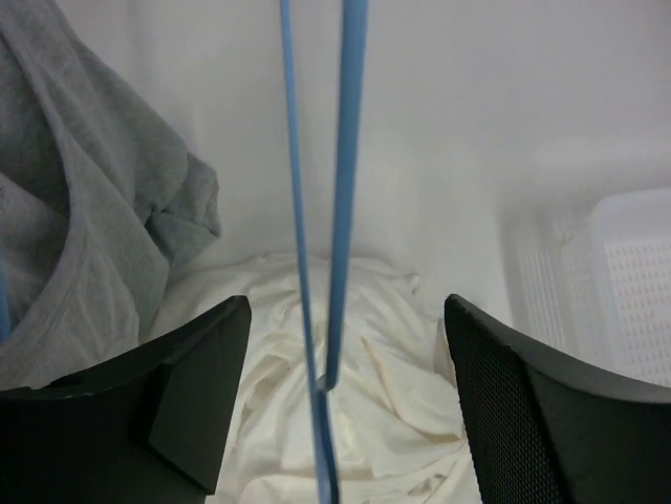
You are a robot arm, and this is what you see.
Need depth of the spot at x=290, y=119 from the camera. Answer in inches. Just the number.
18.2
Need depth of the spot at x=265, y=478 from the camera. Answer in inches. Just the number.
14.3
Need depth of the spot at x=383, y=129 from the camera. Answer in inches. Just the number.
18.8
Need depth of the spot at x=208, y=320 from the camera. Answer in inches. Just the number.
4.6
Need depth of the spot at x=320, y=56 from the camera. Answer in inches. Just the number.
18.8
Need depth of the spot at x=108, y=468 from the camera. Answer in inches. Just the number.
2.6
